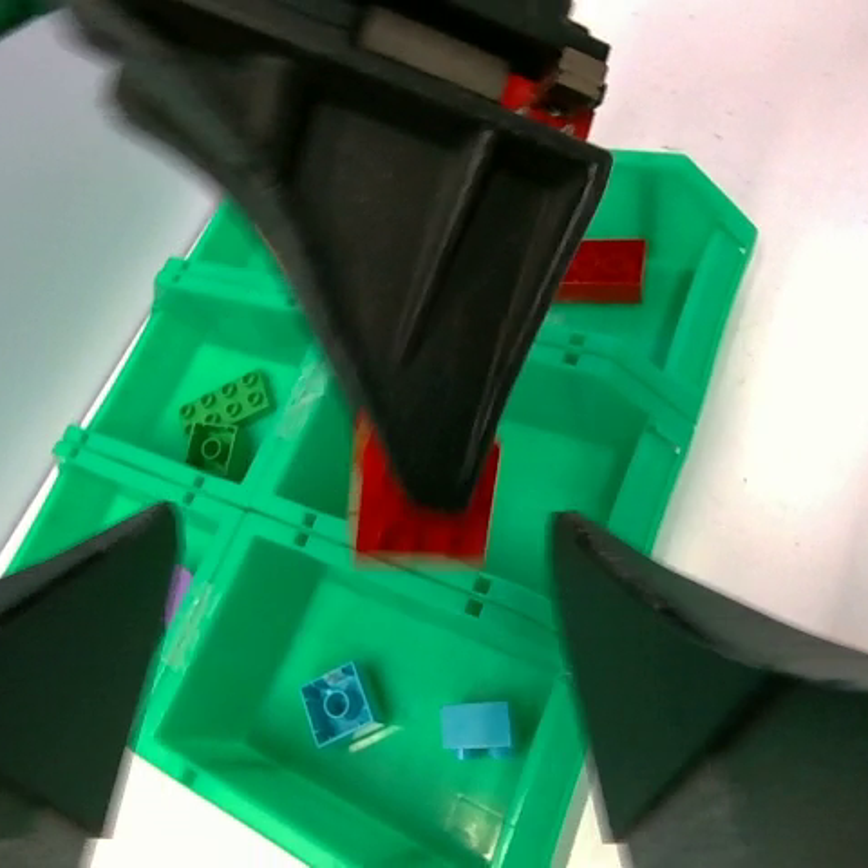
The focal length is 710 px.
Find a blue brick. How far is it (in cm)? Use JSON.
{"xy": [474, 727], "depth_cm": 31.4}
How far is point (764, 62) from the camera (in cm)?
45.7
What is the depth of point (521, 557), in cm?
37.2
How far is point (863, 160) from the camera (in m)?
0.405
